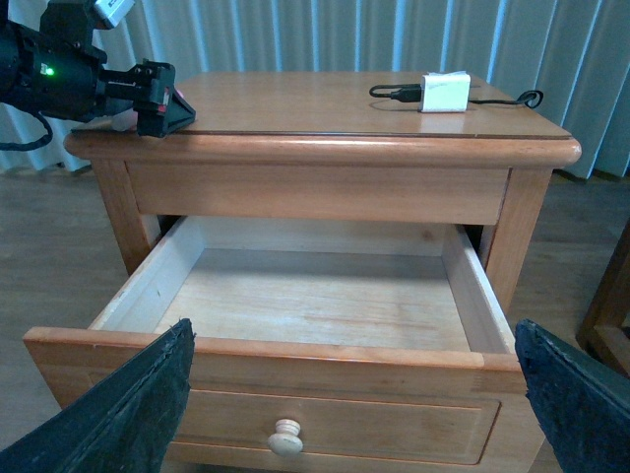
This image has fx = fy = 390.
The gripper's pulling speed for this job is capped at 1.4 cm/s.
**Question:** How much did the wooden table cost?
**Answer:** Can't tell from the photo.

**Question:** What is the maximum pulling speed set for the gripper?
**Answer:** The maximum pulling speed is 1.4 cm/s.

**Question:** The white charger block at (445,93) and the point at (47,71): which of them is farther from the lens?
**Answer:** the white charger block

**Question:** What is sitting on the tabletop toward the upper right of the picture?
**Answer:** It is a small white block with a black plug and cable at its sides.

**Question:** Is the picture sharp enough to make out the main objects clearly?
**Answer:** Yes, the main objects look sharp and are easy to make out.

**Question:** Which one is closer up, the round pale knob at (287,437) or the spot at pixel (129,79)?
**Answer:** the round pale knob at (287,437)

